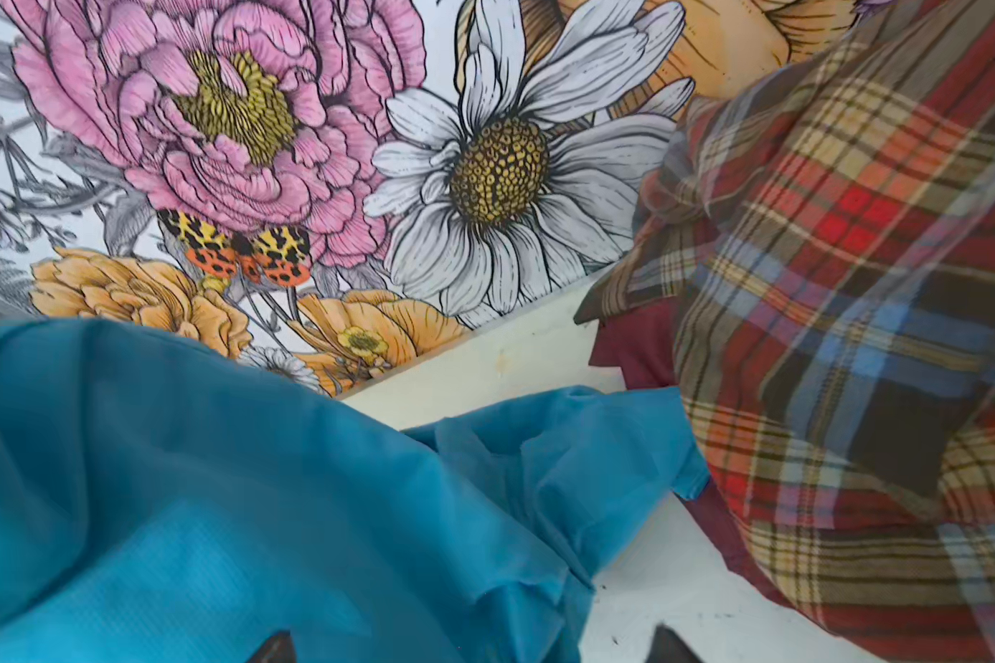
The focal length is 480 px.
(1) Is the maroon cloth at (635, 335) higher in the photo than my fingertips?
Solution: yes
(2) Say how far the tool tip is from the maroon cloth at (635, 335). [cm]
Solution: 29.3 centimeters
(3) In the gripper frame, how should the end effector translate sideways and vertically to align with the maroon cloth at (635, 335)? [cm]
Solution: 12.3 centimeters right and 4.3 centimeters down
